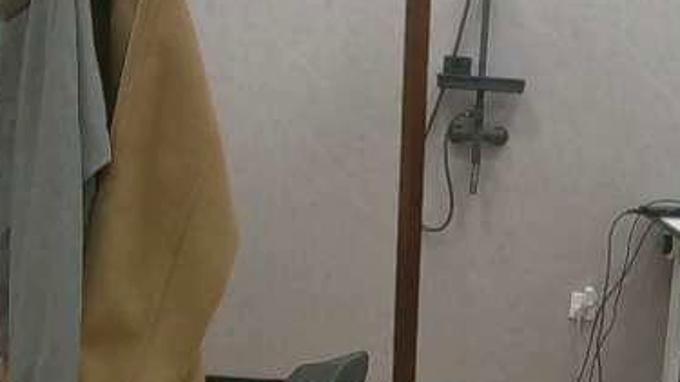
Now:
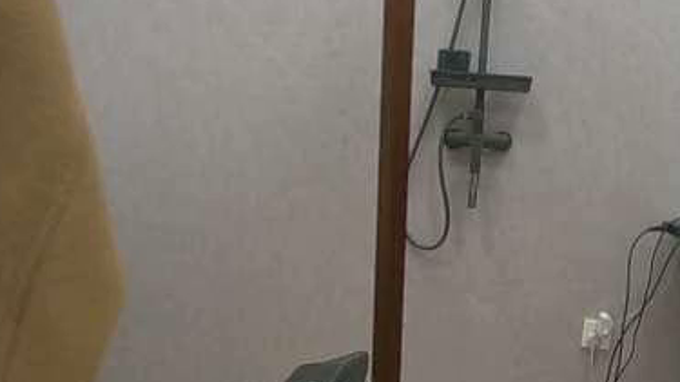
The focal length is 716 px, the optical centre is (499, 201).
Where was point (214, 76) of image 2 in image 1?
[247, 79]
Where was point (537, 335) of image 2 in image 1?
[531, 307]
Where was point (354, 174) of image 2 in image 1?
[370, 165]
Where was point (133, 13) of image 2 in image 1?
hidden
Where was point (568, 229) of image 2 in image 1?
[557, 212]
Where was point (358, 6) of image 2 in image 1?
[373, 17]
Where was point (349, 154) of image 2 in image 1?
[365, 148]
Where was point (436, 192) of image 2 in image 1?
[441, 180]
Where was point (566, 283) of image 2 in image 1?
[556, 260]
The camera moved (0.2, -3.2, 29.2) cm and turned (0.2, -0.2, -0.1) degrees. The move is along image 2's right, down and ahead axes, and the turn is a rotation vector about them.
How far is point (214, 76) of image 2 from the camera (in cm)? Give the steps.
Match in image 1: (247, 79)
Lens distortion: small
Without the rotation = (247, 79) rotated by (-0.2, 0.2, 0.1) degrees = (250, 81)
Parallax in x = 250 - 214 = 36 px
Pixels from centre = 250 - 499 = -249 px
Depth = (focal length × move right - pixels from centre × move ahead) / parallax = (716 × 0.2 - (-249) × 29.2) / 36 = (143.2 - (-7270.8)) / 36 = 7414 / 36 = 205.9 cm
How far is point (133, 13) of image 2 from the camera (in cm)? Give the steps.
Match in image 1: hidden, so can't triangulate
Depth by eye ≈ 202.4 cm
